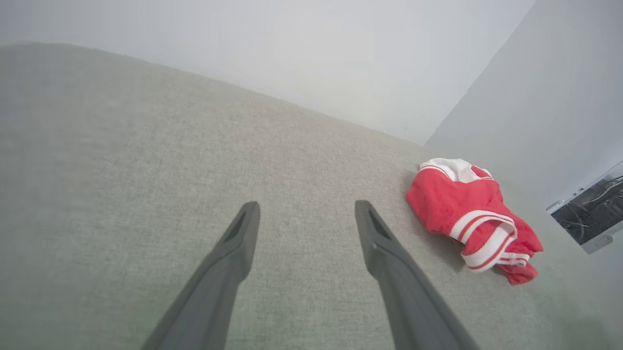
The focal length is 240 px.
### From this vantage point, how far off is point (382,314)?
Roughly 18.4 cm.

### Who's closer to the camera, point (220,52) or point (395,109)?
Point (220,52), it seems.

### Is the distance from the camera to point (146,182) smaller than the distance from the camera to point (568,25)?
yep

